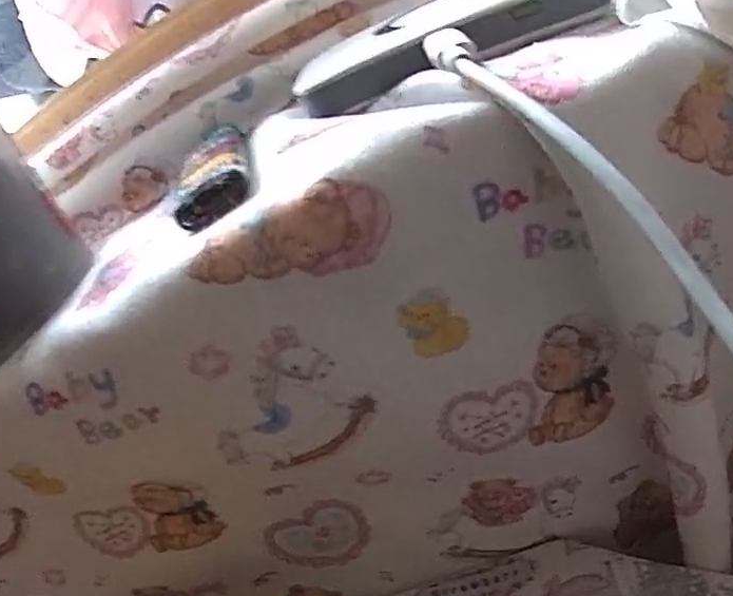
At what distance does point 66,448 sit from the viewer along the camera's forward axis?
0.573 ft

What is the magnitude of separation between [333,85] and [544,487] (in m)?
0.140

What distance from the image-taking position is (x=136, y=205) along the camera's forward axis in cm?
25.1

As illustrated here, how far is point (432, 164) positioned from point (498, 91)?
2.4 centimetres

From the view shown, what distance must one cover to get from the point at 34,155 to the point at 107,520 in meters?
0.173

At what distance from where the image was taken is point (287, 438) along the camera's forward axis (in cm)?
17.5

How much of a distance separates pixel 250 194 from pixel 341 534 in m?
0.114

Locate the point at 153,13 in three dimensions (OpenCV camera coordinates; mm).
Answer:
(-110, -158, 311)

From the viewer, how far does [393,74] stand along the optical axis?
17.3 centimetres

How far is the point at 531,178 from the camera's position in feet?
0.492

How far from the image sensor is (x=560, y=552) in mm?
204

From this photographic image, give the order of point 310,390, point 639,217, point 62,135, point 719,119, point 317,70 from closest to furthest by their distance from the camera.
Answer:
point 639,217, point 719,119, point 310,390, point 317,70, point 62,135

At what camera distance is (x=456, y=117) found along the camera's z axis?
0.474ft

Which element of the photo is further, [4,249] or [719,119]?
[4,249]

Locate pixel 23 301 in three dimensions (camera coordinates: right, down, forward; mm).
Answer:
(-110, -4, 189)

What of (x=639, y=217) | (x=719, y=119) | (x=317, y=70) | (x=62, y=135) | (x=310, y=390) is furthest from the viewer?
(x=62, y=135)

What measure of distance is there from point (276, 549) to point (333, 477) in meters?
0.042

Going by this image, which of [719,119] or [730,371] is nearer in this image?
[719,119]

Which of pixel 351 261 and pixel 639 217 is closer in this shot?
pixel 639 217

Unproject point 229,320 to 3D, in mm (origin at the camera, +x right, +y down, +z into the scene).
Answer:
(-34, 5, 158)

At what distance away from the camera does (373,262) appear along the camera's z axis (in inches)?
6.09

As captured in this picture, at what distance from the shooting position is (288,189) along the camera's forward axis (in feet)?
0.505
